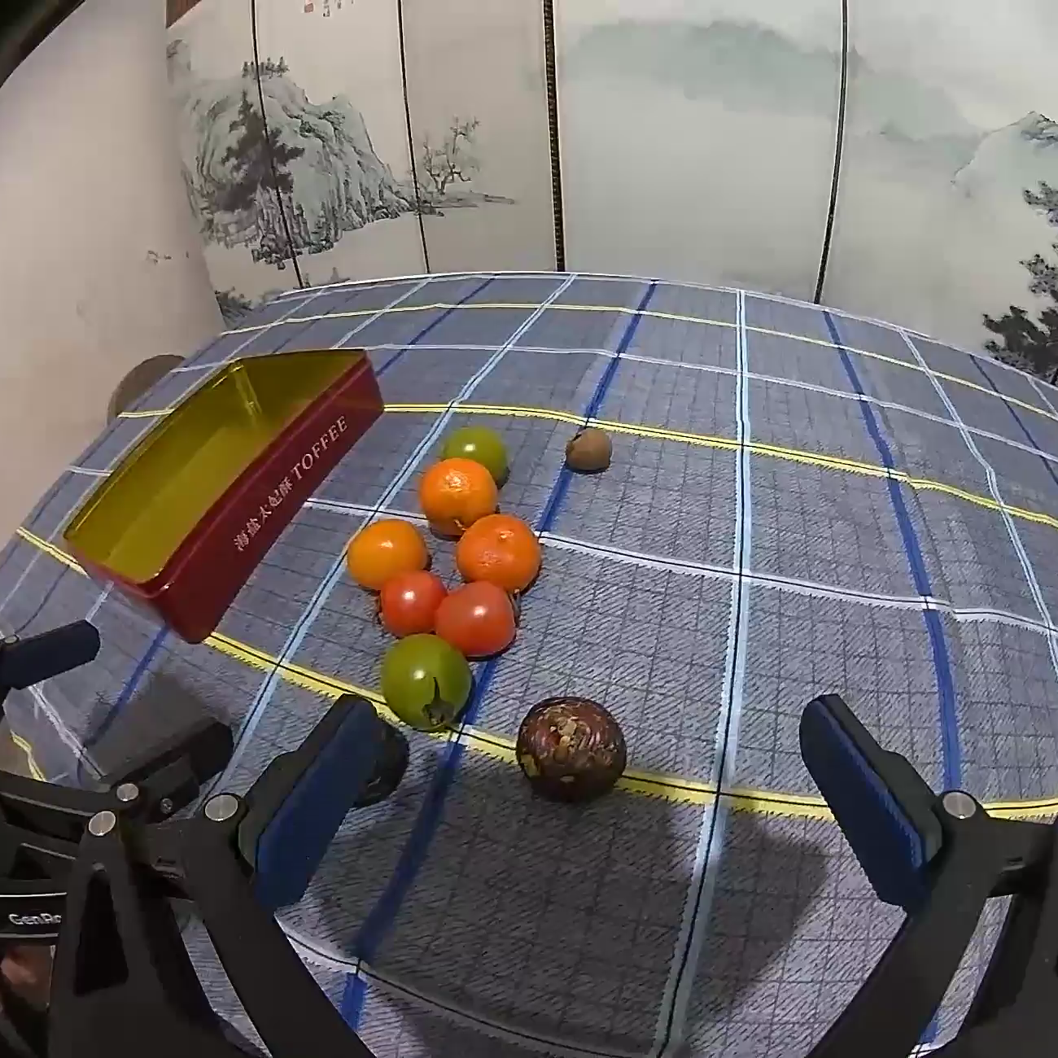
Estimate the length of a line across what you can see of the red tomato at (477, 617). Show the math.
Real size ~ 3.2 cm
Edge pixels: (447, 595), (510, 642)
Apparent size = sqrt((510 - 447)**2 + (642 - 595)**2) = 79 px
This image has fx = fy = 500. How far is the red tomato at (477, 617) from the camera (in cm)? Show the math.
Depth = focal length * real size / apparent size = 500 * 3.2 / 79 = 20.3 cm
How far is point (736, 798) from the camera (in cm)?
16.7
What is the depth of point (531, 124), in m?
0.676
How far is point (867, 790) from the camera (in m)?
0.073
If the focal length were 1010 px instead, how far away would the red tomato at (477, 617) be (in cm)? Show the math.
Depth = focal length * real size / apparent size = 1010 * 3.2 / 79 = 40.9 cm
